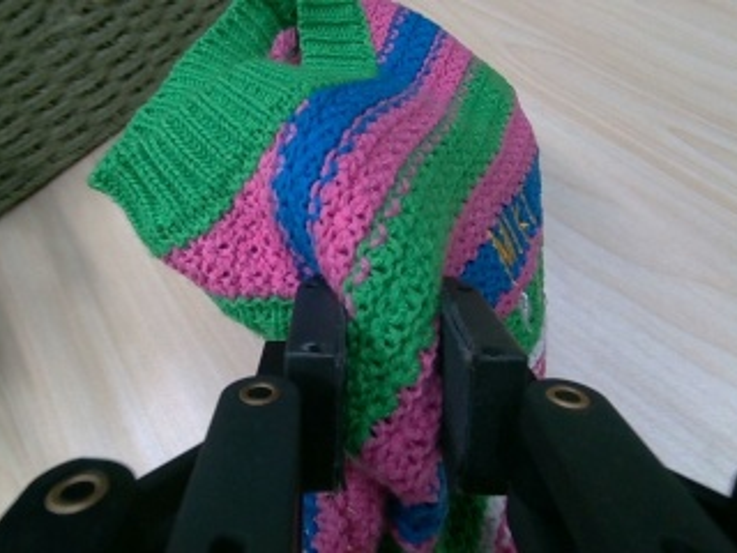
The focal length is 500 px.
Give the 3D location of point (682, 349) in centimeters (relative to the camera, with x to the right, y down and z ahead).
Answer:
(11.9, 2.7, 19.7)

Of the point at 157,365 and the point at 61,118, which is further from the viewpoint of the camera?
the point at 61,118

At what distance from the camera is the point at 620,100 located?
0.252 m

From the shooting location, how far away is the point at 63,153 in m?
0.316

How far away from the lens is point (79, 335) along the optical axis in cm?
26.3

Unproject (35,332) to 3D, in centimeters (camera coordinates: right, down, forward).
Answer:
(-18.9, 3.2, 27.0)

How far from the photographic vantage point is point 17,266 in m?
0.297

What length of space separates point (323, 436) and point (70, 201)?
31.1 cm

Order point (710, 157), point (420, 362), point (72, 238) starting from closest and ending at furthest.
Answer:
point (420, 362) < point (710, 157) < point (72, 238)

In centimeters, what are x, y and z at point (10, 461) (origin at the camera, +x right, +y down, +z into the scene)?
(-18.0, 9.3, 23.8)

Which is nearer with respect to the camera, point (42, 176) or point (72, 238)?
point (72, 238)

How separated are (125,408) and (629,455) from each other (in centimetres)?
23.6

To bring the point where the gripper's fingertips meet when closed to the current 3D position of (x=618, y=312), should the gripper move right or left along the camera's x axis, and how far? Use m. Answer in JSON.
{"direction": "right", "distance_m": 0.099}

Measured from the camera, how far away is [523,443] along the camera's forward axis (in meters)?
0.069

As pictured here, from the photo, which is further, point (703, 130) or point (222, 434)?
point (703, 130)

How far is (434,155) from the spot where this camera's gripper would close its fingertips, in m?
0.036

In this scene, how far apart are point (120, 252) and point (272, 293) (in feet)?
0.691

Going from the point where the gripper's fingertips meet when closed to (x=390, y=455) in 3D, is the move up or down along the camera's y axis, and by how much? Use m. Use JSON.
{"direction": "down", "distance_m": 0.024}

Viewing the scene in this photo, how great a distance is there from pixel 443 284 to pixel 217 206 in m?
0.055

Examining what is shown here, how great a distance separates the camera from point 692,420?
0.611ft

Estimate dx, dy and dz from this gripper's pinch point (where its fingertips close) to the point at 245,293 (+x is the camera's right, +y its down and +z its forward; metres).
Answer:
(-0.030, -0.002, 0.003)

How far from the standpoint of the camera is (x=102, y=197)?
307 mm

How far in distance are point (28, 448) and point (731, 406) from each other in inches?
12.07

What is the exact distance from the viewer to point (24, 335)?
0.891 feet

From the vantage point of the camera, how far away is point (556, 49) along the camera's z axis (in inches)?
10.82

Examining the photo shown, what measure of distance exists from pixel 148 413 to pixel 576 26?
0.987 feet

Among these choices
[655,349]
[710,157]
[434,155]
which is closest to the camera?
[434,155]
